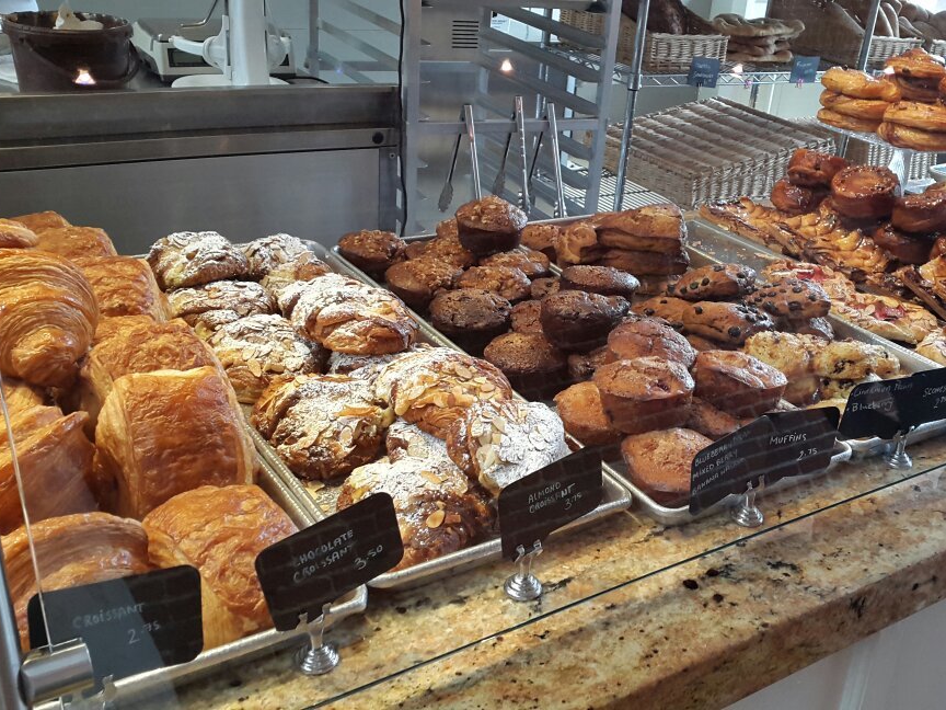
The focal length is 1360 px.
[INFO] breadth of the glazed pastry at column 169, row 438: 0.097 m.
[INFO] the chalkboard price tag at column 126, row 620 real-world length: 0.118 m.
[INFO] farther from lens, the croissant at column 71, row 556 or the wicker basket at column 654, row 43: The wicker basket.
